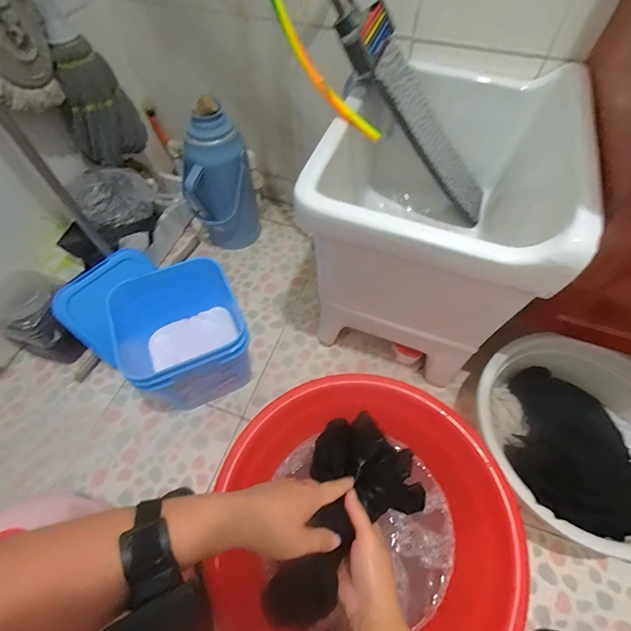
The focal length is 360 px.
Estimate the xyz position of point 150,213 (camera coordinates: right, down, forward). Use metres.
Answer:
(-0.475, -0.294, 1.021)

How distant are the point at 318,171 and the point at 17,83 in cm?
67.9

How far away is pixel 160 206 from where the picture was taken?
1.03m

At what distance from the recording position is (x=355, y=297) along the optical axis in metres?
0.74

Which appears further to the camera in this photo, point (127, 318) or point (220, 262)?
point (220, 262)

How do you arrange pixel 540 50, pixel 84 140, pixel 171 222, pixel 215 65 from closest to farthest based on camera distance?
pixel 540 50
pixel 215 65
pixel 84 140
pixel 171 222

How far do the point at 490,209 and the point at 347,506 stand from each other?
0.73 m

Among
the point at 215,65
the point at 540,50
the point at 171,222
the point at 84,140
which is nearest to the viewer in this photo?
the point at 540,50

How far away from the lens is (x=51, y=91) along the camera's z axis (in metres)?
0.79

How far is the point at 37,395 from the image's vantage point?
0.89 m

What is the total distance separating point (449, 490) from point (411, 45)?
0.90 meters

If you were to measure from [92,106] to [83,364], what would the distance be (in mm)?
624

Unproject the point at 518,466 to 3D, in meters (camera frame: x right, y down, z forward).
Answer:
(0.382, 0.284, 0.670)

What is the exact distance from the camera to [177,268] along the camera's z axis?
77.6 centimetres

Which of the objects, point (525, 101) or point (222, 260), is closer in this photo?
point (525, 101)

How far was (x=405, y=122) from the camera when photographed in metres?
0.67

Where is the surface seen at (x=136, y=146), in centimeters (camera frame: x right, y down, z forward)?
(-50.6, -47.8, 100.7)

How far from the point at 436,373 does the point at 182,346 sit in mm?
624

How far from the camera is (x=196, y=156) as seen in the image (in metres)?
0.89

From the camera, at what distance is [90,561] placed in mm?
271

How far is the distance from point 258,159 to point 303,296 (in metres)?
0.46

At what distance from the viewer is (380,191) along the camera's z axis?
0.87 metres

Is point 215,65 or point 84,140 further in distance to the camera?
point 84,140
